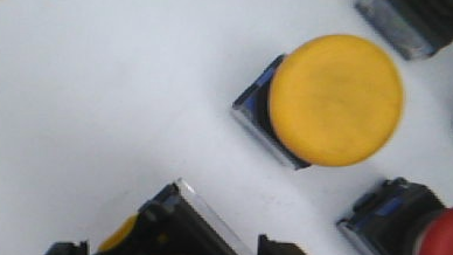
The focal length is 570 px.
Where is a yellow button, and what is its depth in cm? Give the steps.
Location: (336, 90)
Edges: (269, 100), (402, 100)
Size in pixels = 402 - 269 = 133 px
Real size ≈ 3.8 cm
Depth = focal length * real size / size in pixels = 570 * 3.8 / 133 = 16.3 cm
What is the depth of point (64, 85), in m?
0.24
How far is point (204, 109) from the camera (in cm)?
23.9
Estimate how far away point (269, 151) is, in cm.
23.9
